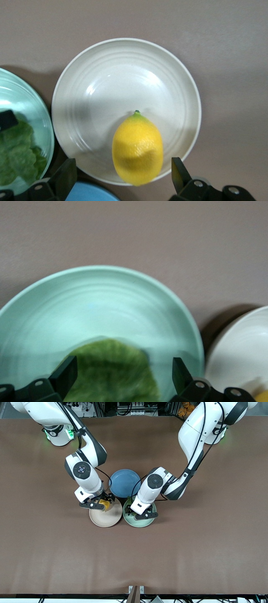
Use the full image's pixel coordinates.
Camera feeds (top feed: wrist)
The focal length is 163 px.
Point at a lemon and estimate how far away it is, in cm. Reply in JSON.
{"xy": [137, 149], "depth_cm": 17.3}
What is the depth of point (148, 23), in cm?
22.4
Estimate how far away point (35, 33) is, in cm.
23.2
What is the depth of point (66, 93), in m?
0.217
